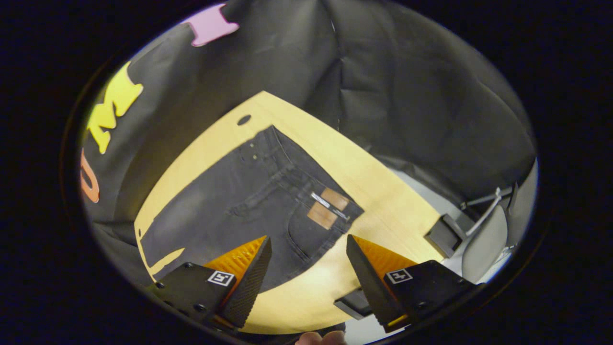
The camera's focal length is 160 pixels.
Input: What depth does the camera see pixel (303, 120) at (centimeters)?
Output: 35.2
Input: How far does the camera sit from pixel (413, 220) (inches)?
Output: 7.5
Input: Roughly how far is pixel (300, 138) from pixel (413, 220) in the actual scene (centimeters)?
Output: 28.1
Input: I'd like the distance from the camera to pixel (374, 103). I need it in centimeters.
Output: 64.1
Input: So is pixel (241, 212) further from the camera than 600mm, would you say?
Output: no
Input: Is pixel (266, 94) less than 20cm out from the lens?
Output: no
